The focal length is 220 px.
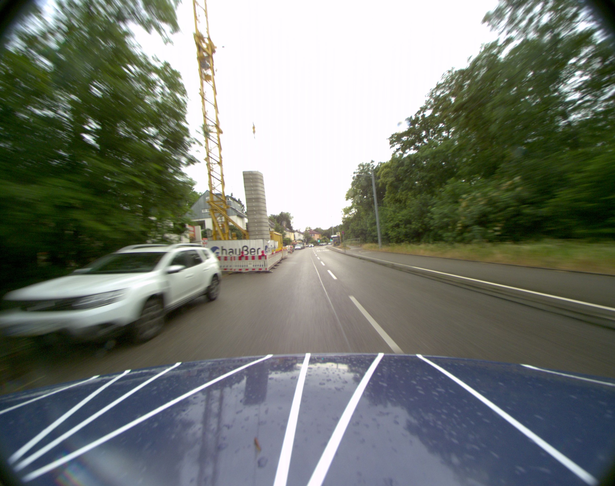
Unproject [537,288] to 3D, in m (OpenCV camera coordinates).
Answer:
(5.85, 1.11, 5.52)

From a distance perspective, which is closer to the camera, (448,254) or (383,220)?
(448,254)

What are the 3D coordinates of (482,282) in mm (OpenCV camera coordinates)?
(5256, 1140, 6549)

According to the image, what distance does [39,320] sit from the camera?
279 cm

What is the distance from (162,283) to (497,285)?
335 inches

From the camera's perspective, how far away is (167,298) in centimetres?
424

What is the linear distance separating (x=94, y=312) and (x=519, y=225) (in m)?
14.5

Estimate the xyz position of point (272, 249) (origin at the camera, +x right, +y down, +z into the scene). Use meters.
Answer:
(-2.54, 0.28, 15.23)

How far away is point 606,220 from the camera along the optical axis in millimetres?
7900

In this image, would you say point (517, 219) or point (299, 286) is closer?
point (299, 286)

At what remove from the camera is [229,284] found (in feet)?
31.2

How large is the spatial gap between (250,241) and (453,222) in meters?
13.1

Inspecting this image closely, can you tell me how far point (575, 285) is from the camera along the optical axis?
210 inches

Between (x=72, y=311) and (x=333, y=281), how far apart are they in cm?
740

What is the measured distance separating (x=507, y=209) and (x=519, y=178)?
57.0 inches

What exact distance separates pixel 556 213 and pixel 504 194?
2112mm

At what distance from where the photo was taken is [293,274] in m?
11.9

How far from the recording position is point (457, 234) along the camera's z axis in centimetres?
1312

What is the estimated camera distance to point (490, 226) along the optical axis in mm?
10912

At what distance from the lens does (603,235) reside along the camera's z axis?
7.35 meters

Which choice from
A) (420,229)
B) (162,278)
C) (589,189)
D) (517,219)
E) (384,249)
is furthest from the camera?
(384,249)

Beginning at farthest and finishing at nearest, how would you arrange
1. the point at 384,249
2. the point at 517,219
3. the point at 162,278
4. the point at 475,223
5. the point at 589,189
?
1. the point at 384,249
2. the point at 475,223
3. the point at 517,219
4. the point at 589,189
5. the point at 162,278
